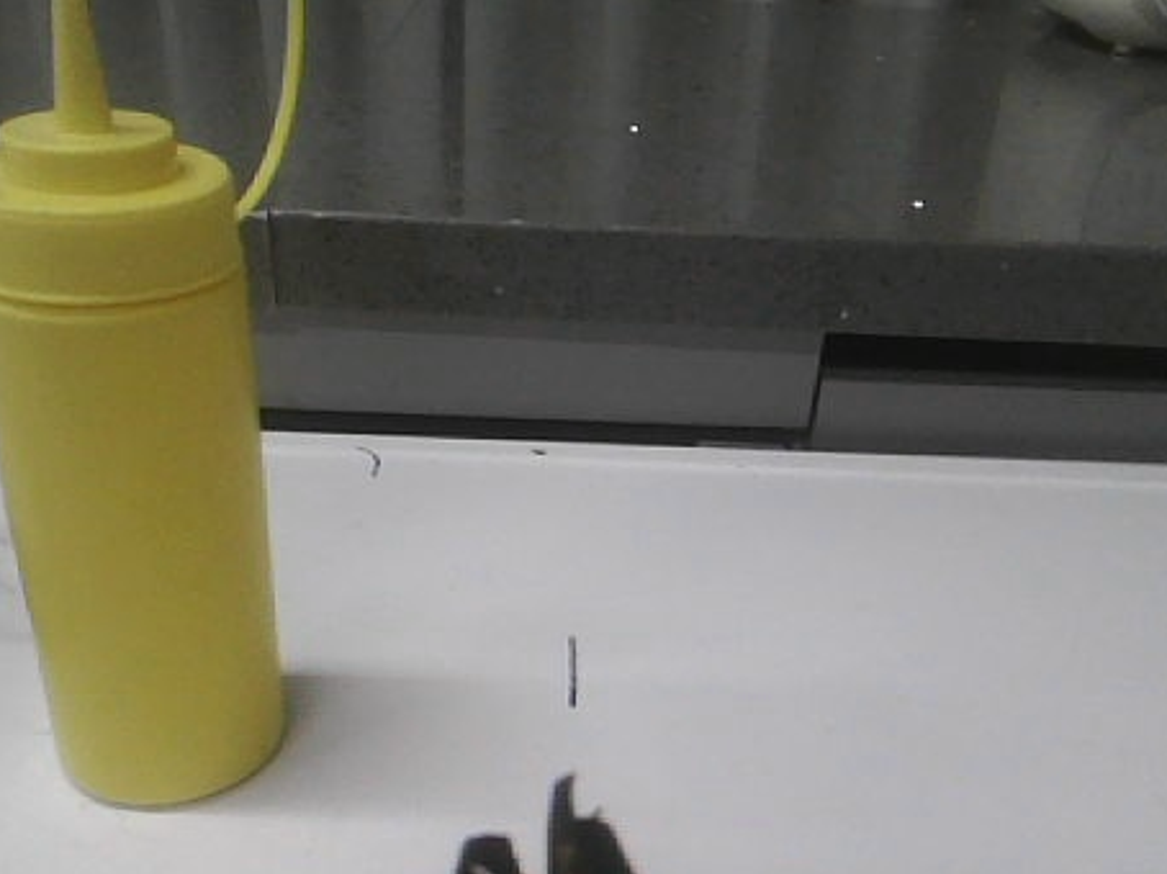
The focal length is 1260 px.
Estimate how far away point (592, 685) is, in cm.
39.9
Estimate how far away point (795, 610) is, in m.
0.440
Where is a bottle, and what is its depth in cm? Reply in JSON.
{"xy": [134, 458], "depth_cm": 28.8}
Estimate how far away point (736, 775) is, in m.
0.365
